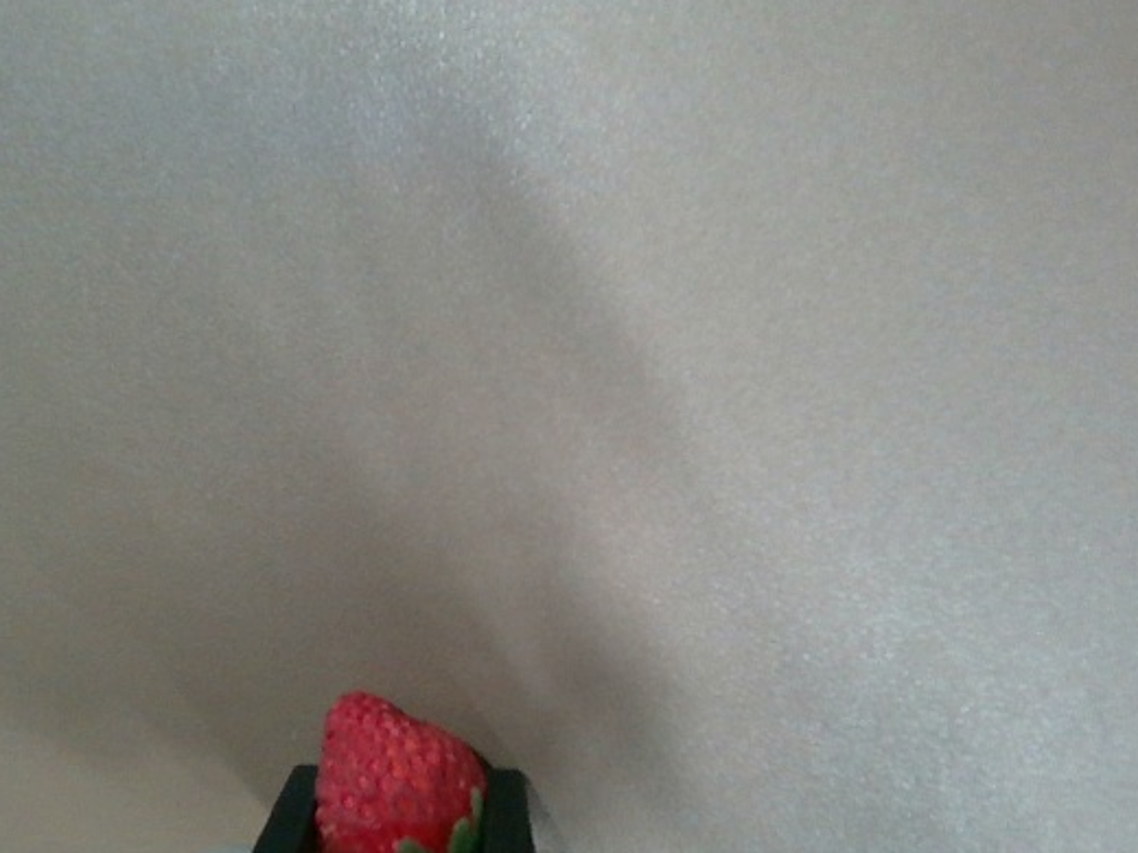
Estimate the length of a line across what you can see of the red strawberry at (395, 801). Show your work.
Actual span ≈ 2.6 cm
Edges: (318, 801), (480, 801)
Span in pixels = 480 - 318 = 162 px
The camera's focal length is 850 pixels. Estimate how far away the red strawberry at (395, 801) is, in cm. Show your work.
Distance from the camera = focal length · actual span / span in pixels = 850 · 2.6 / 162 = 13.6 cm
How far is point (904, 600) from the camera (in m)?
0.139
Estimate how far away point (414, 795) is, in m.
0.134
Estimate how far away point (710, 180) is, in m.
0.135
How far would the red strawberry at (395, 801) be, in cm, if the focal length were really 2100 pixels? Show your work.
Distance from the camera = focal length · actual span / span in pixels = 2100 · 2.6 / 162 = 33.7 cm
